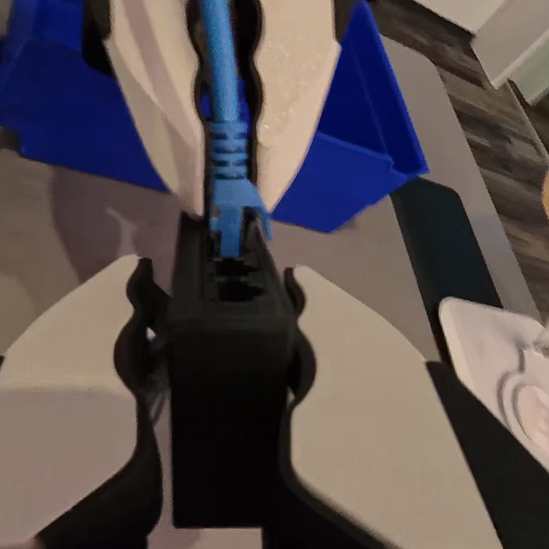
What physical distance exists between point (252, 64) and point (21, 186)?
0.764 ft

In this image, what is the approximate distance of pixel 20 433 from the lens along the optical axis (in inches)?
2.77

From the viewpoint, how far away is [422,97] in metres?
0.715

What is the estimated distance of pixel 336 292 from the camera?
4.52 inches

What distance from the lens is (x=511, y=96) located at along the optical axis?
3.363 meters

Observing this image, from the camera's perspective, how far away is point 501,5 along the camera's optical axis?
10.871 ft

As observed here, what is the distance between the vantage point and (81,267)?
30.7 centimetres

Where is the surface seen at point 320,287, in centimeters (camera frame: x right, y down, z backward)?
(0.9, 0.4, -11.6)

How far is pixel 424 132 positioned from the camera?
0.665 meters

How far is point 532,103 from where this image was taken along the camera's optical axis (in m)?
3.493

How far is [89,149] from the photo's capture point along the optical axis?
323mm

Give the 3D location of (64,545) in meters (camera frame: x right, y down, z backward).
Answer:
(-0.027, 0.035, -0.058)

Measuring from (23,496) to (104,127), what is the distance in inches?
11.22

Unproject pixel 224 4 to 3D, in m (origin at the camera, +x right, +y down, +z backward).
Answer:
(-0.012, -0.059, -0.113)
